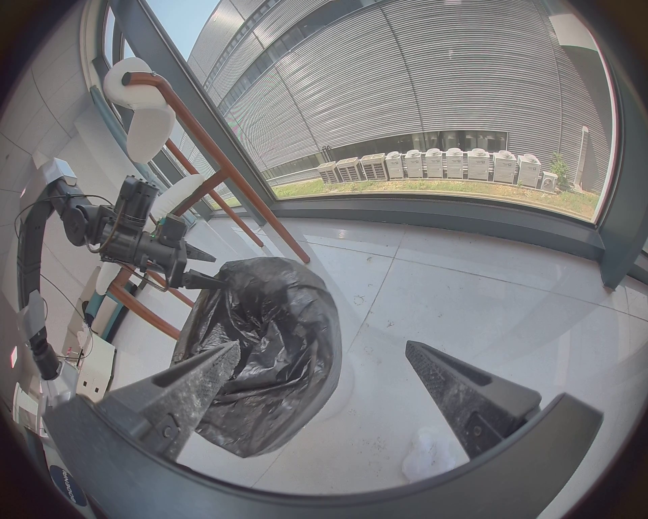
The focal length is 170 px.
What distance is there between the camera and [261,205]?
0.45 metres

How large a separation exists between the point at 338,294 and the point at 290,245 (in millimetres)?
217

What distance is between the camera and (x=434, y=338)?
303mm

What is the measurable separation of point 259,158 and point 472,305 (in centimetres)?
103.0

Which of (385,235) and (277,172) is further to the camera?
(277,172)

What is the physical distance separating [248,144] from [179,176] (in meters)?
1.41

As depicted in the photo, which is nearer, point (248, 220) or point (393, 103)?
point (393, 103)

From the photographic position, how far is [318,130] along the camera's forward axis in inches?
21.01

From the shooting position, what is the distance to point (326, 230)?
68.6cm

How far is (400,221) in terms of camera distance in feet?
1.75

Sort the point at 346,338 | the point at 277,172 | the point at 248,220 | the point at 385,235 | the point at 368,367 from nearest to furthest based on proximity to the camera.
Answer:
the point at 368,367 → the point at 346,338 → the point at 385,235 → the point at 277,172 → the point at 248,220

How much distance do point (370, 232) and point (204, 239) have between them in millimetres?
1576

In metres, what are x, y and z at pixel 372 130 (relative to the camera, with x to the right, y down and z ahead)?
(0.146, -0.389, 0.444)

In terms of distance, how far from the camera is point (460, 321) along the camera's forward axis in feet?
0.97

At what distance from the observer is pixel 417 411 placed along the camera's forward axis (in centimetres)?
23.2

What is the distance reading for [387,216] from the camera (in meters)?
0.55

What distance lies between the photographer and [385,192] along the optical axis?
0.58 metres

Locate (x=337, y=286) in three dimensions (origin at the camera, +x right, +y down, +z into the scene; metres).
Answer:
(0.040, 0.073, 0.497)

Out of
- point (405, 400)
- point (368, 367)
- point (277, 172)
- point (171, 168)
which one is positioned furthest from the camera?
point (171, 168)

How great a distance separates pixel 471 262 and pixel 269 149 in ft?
2.93

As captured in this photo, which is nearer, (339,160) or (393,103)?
(393,103)

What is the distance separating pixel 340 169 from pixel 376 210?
0.22 meters

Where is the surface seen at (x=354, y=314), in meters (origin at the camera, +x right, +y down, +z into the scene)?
(0.076, 0.134, 0.419)
